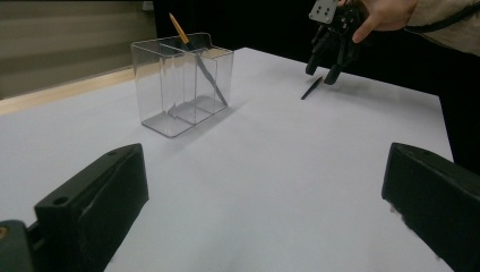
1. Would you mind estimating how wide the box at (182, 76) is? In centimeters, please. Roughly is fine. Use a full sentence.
To fit around the box at (182, 76), the fingers should spread 13 cm.
